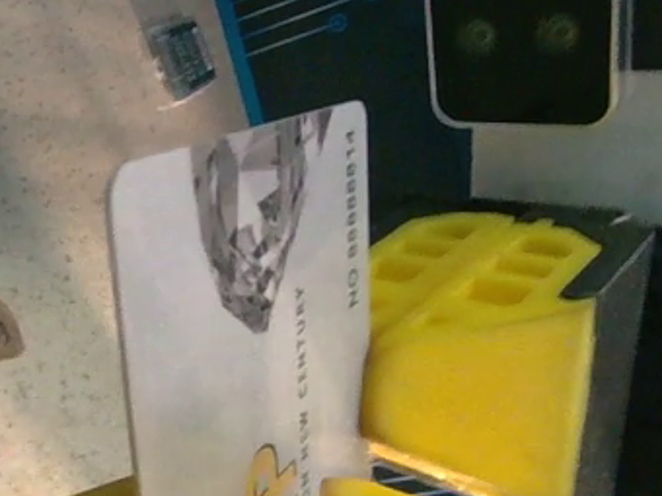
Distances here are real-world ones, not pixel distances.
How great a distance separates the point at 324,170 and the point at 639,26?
10.9 centimetres

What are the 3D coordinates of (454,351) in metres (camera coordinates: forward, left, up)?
(0.116, -0.018, -0.015)

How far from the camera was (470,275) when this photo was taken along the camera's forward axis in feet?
0.442

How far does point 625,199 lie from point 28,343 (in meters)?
0.240

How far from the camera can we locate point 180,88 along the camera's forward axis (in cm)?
53.5

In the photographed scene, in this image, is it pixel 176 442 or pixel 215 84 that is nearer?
pixel 176 442

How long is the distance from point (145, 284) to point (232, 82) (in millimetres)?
622

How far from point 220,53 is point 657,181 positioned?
20.74 inches

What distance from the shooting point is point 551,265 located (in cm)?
13.9

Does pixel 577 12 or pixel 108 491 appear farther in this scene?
pixel 577 12

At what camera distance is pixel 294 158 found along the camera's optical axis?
0.283ft

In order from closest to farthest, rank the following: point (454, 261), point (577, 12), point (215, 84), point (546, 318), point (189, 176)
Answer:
1. point (189, 176)
2. point (546, 318)
3. point (454, 261)
4. point (577, 12)
5. point (215, 84)

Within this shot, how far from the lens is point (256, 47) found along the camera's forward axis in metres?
0.760

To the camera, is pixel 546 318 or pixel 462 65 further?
pixel 462 65

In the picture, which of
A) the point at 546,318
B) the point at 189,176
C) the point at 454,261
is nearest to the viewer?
the point at 189,176

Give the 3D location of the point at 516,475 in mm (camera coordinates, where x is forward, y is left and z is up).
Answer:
(119, -28, -35)

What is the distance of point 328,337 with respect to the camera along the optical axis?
0.331 feet

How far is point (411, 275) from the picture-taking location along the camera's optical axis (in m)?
0.140

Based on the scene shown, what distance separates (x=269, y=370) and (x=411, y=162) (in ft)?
2.162

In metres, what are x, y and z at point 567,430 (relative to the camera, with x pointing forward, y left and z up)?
(0.120, -0.036, -0.028)

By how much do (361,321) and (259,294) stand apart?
1.14 inches

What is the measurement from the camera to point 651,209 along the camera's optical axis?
0.602 ft

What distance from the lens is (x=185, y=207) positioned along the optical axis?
0.070 m
